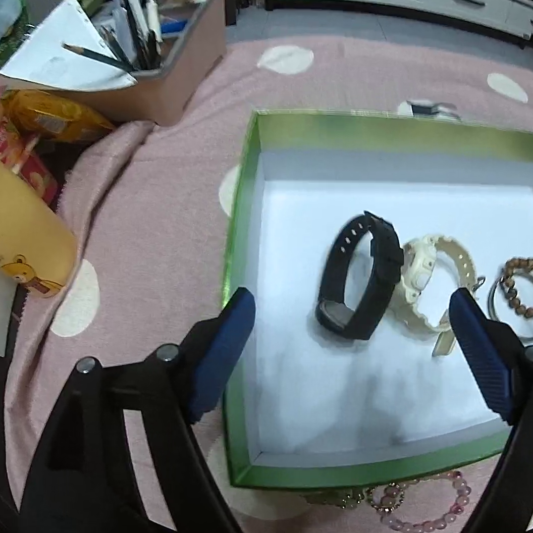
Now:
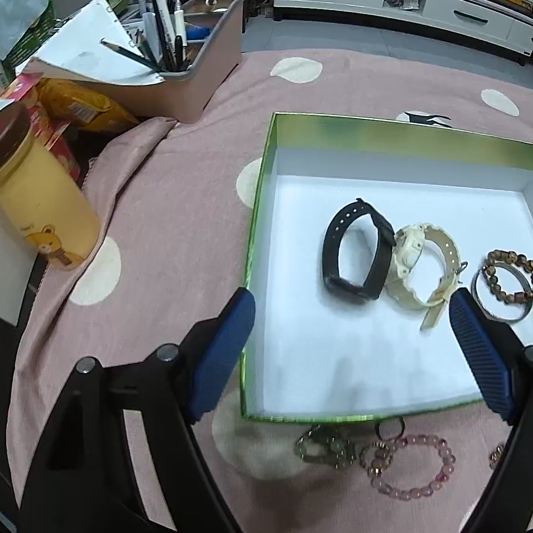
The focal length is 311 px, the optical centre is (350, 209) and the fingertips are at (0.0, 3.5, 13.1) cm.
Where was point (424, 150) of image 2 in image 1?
[430, 145]
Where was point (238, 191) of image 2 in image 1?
[222, 202]
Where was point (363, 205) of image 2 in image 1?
[370, 219]
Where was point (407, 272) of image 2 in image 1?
[417, 295]
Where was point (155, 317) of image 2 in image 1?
[136, 349]
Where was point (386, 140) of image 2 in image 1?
[388, 135]
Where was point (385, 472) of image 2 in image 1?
[396, 510]
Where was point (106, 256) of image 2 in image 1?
[84, 281]
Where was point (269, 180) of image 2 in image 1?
[253, 187]
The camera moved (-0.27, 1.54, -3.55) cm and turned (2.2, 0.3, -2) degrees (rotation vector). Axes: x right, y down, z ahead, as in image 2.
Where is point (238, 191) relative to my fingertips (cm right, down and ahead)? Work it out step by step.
Match in image 1: (222, 202)
Lens distortion: too large to triangulate
Depth: about 26.7 cm
Right of the camera: about -10.1 cm
Down from the camera: about -1.6 cm
Offset = (right, down, depth) - fingertips = (-10.1, -1.6, 26.7) - (0.0, 3.5, 13.1) = (-10.1, -5.1, 13.6) cm
Would closing now pinch that exact spot? no
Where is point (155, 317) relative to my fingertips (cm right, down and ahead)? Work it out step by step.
Match in image 1: (136, 349)
Lens distortion: too large to triangulate
Depth: about 18.8 cm
Right of the camera: about -14.6 cm
Down from the camera: about 8.1 cm
Offset = (right, down, depth) - fingertips = (-14.6, 8.1, 18.8) - (0.0, 3.5, 13.1) = (-14.6, 4.6, 5.7) cm
Would closing now pinch that exact spot? no
